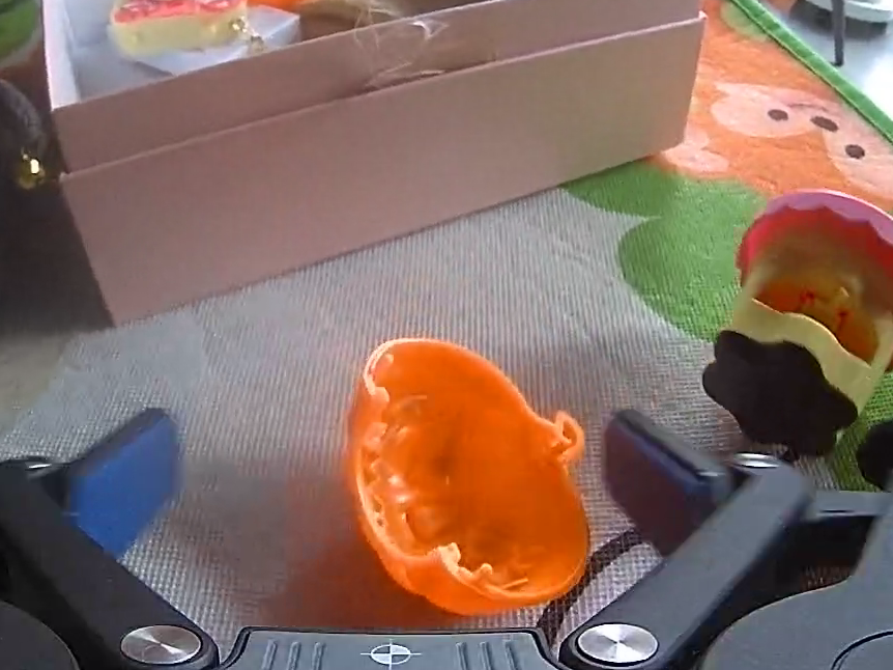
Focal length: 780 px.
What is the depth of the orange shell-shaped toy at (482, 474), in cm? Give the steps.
Actual size ≈ 3.9 cm
Opposite edges: (351, 482), (567, 470)
Apparent size = √((567 − 351)² + (482 − 470)²) = 216 px
Distance = focal length × actual size ÷ apparent size = 780 × 3.9 ÷ 216 = 14.1 cm
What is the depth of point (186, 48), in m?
0.284
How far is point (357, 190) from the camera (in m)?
0.210
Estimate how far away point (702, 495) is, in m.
0.091
